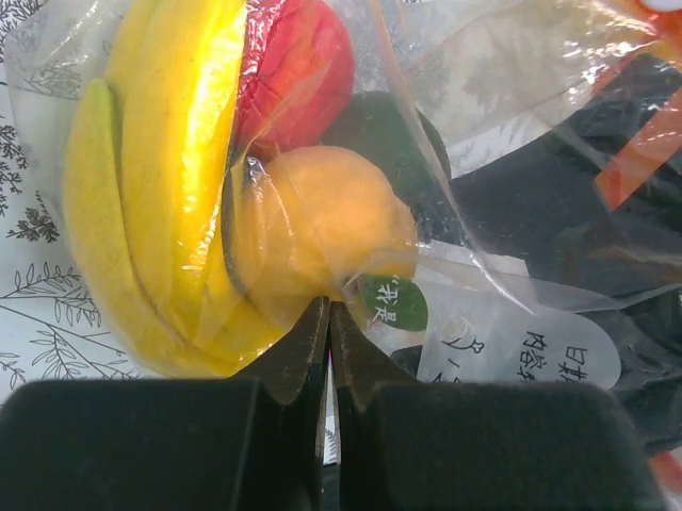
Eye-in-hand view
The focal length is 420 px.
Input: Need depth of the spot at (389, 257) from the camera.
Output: Depth: 6.0 inches.
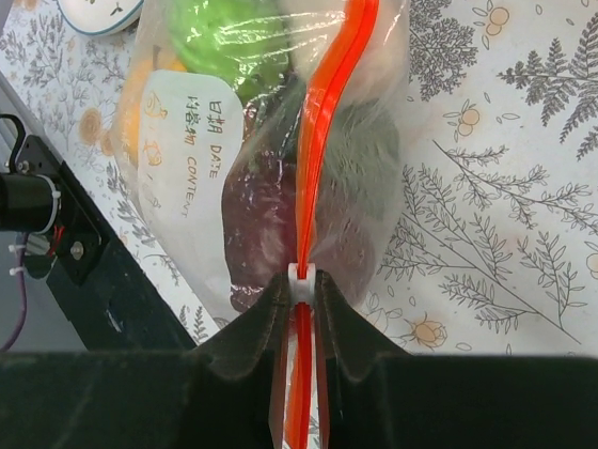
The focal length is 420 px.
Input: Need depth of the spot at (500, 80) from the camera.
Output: Depth: 9.5 inches.
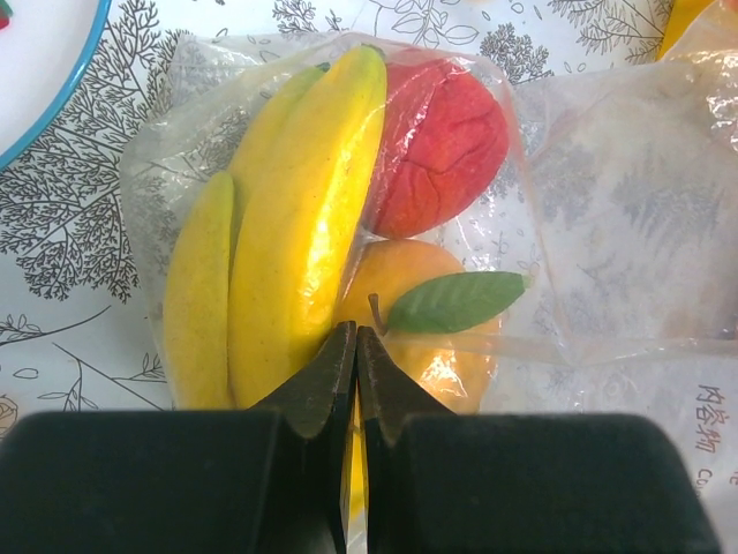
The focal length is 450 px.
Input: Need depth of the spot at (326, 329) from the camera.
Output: Depth: 5.2 inches.
